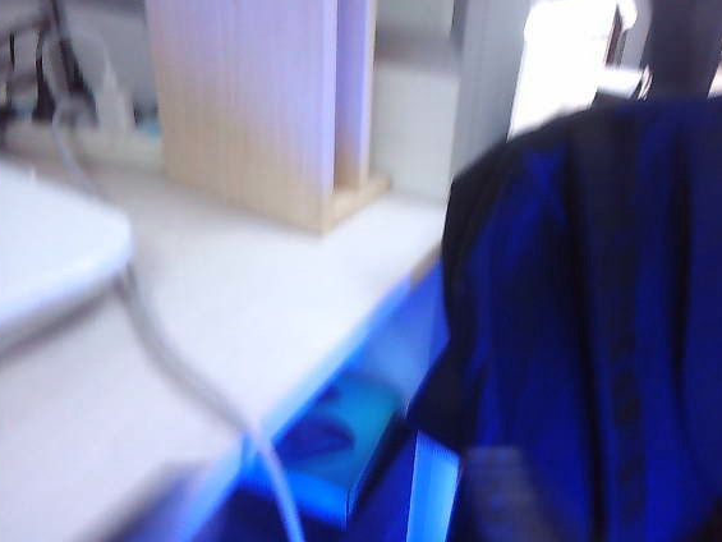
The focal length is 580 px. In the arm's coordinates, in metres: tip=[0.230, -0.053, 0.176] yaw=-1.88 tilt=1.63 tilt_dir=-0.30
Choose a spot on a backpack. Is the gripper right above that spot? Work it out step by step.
Backpack: at (620, 313)
Where the gripper would land: below the picture
Offset right in the picture ≈ 0.167 m
Offset up in the picture ≈ 0.273 m
Picture right, in the arm's axes = (cos(yaw), sin(yaw)) = (cos(-1.88), sin(-1.88)) = (-0.304, -0.953)
Picture up, in the arm's axes = (-sin(yaw), cos(yaw)) = (0.953, -0.304)
Move = offset right * picture right + offset up * picture up = 0.167 * (-0.304, -0.953) + 0.273 * (0.953, -0.304) = (0.209, -0.242) m
Target = tip + move = (0.230, -0.053) + (0.209, -0.242) = (0.439, -0.295) m
Length of the move = sqrt(0.209^2 + (-0.242)^2) = 0.320 m
Lined up (within 0.02 m)? 0.320 >= 0.02, so no
